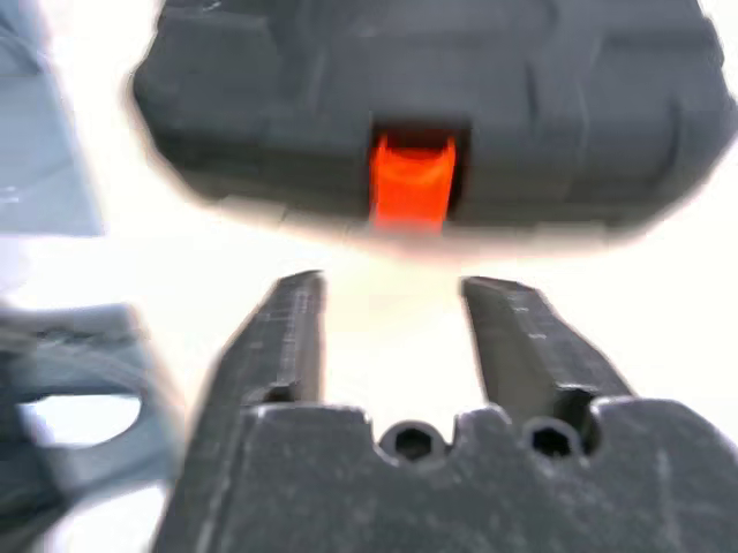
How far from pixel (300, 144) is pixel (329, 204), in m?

0.031 m

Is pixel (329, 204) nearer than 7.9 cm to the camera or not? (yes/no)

No

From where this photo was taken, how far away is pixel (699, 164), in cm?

16.2 cm

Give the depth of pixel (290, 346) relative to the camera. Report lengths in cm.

7.2 cm

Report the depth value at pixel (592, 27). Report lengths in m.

0.175 m

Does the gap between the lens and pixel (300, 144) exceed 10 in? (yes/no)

No

